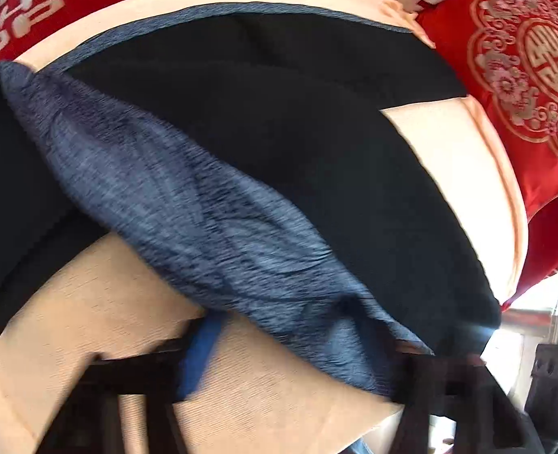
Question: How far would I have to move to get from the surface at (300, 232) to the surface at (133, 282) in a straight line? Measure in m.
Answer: 0.09 m

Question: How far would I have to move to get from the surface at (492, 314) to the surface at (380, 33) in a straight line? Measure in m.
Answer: 0.27 m

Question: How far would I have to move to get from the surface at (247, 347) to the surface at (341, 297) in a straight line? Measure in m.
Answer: 0.05 m

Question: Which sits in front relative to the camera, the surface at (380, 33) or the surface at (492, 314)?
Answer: the surface at (492, 314)

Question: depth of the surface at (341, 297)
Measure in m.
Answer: 0.11 m

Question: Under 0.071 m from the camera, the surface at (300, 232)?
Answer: no

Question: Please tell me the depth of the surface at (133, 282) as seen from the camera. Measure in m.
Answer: 0.12 m

